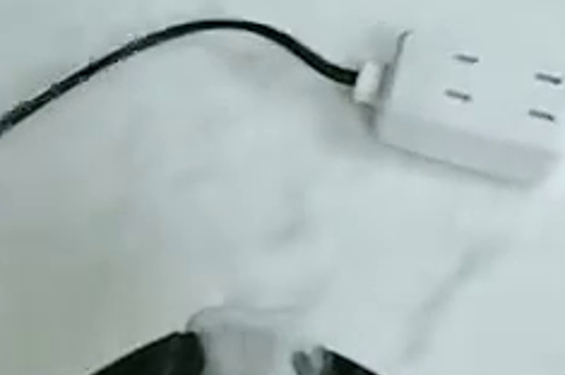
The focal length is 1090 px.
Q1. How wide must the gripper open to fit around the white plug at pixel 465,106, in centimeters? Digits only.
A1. 3.0

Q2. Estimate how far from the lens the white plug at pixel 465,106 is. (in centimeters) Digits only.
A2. 27.4

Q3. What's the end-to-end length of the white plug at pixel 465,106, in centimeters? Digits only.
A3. 5.3

